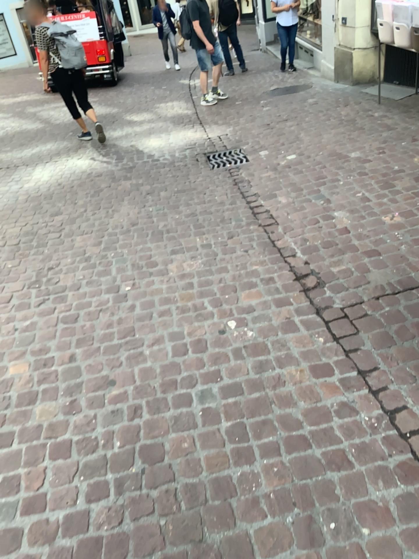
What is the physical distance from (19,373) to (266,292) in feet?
4.20

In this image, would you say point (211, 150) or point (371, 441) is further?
point (211, 150)

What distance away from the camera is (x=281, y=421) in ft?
5.81

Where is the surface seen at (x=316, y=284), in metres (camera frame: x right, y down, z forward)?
(0.58, 0.06, 2.50)

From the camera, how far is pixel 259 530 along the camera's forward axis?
143cm

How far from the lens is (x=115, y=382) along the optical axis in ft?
6.72

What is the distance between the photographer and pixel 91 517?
152 centimetres

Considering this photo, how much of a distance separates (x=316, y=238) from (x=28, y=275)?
1.82 metres

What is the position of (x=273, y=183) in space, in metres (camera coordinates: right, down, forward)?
(0.52, -0.72, 3.76)

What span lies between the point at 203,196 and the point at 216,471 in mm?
2483

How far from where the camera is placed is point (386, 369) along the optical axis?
192cm

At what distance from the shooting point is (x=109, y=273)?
112 inches

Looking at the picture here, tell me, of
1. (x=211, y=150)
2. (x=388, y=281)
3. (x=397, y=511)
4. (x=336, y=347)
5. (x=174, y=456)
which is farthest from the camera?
(x=211, y=150)

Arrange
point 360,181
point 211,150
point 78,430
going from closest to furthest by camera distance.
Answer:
point 78,430 → point 360,181 → point 211,150

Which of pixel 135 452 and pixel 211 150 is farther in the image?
pixel 211 150

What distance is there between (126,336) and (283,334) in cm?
77

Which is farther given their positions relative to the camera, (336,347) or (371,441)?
(336,347)

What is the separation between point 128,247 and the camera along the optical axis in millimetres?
3115

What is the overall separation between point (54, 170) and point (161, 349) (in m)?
3.26

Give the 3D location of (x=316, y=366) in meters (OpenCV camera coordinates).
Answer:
(0.46, 0.40, 1.99)

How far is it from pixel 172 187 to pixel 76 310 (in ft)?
5.70

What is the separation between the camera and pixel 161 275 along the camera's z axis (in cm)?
277

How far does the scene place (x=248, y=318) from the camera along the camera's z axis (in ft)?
7.62
